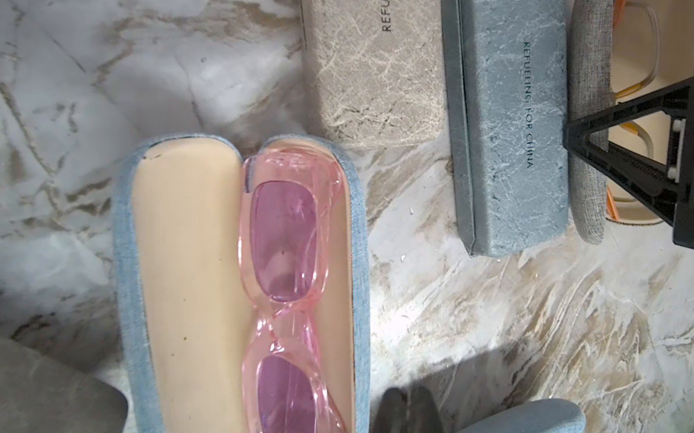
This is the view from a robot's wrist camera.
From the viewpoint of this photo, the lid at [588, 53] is 19.9 centimeters away.
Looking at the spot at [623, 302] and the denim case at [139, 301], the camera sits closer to the denim case at [139, 301].
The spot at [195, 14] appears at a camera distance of 18.4 centimeters.
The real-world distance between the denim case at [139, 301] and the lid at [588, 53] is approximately 23.4 centimeters.
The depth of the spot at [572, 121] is 20.9 centimeters.
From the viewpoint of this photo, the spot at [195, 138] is 17.0 centimeters away.
